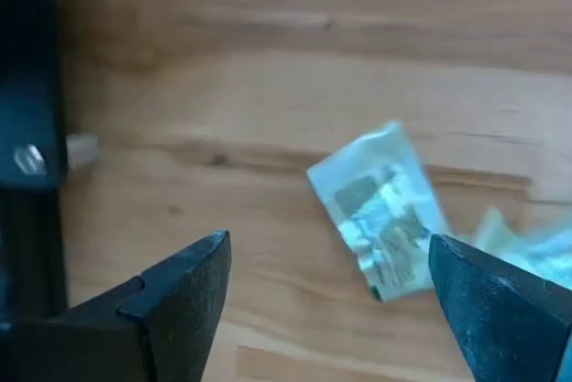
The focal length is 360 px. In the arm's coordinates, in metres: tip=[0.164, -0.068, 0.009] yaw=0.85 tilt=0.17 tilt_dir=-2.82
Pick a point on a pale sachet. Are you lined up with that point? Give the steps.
Pale sachet: pixel (369, 181)
Where the gripper would land: (338, 227)
Gap right in the picture ~ 0.010 m
Gap up in the picture ~ 0.017 m
Picture right, in the arm's axes = (cos(yaw), sin(yaw)) = (cos(0.85), sin(0.85)) = (0.660, 0.751)
Picture up, in the arm's axes = (-sin(yaw), cos(yaw)) = (-0.751, 0.660)
Move = gap right * picture right + gap up * picture up = 0.010 * (0.660, 0.751) + 0.017 * (-0.751, 0.660) = (-0.006, 0.019) m
Target = tip + move = (0.164, -0.068) + (-0.006, 0.019) = (0.158, -0.049) m
Length of the move = sqrt((-0.006)**2 + 0.019**2) = 0.01992 m
Lined up (within 0.02 m)? 0.01992 < 0.02, so yes
